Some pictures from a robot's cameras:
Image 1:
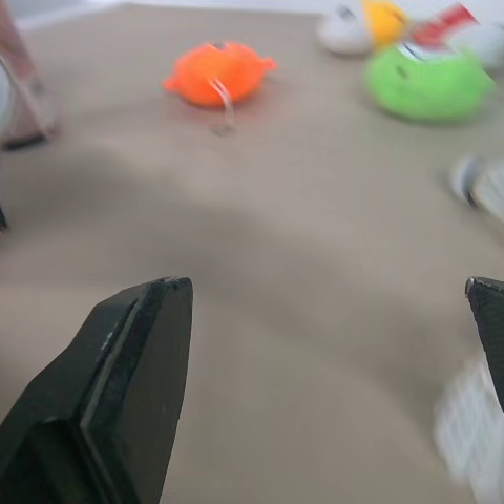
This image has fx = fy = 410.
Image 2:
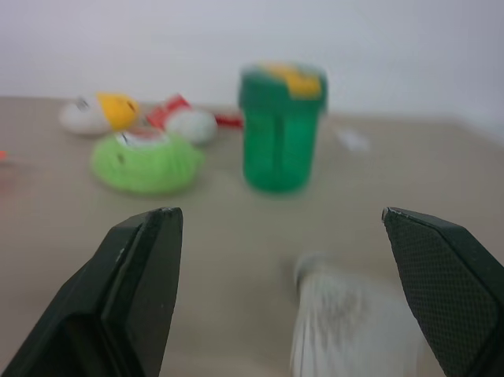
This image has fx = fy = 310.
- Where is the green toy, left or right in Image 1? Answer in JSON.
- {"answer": "right"}
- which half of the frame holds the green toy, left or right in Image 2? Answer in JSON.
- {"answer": "left"}
